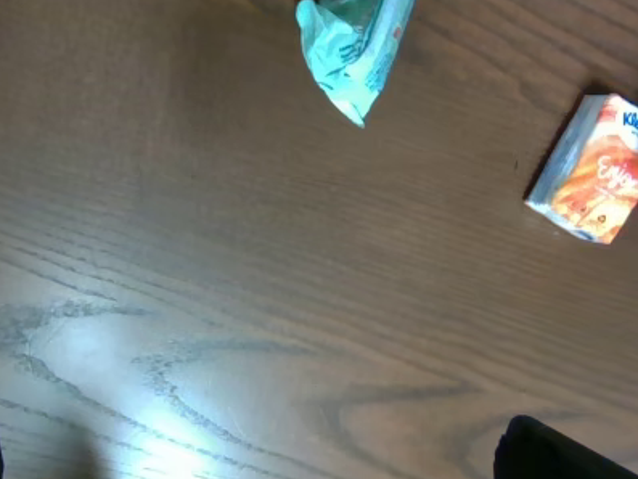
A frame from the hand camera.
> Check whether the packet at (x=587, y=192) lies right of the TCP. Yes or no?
Yes.
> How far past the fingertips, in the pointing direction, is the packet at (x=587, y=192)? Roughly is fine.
About 0.22 metres.
